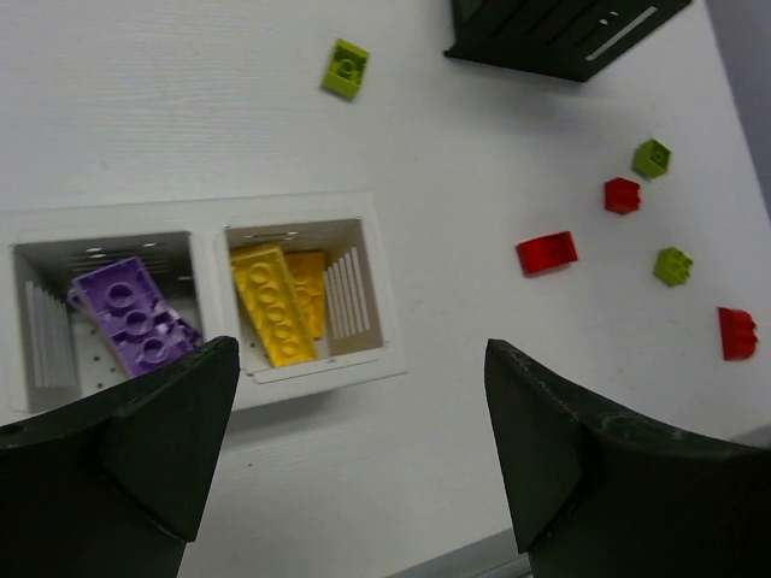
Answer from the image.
Which direction, right or left as seen by the camera, moves the lime green lego @ (343, 77) horizontally farther from the purple lego @ (118, 294)? -> right
Suppose a laser rangefinder on the camera measures both. Which reflection returns later, the purple lego @ (118, 294) or the lime green lego @ (343, 77)? -> the lime green lego
From the camera's viewpoint, would 'go left of the purple lego @ (118, 294)' be a good hint for finding the lime green lego @ (343, 77)? -> no
Using a camera frame where z increases straight out from the lens, is the z value of the purple lego @ (118, 294) larger than that of the lime green lego @ (343, 77)? -> no
Which way must the camera pan, left or right, for the yellow lego @ (260, 273) to arrive at the middle of the frame? -> left
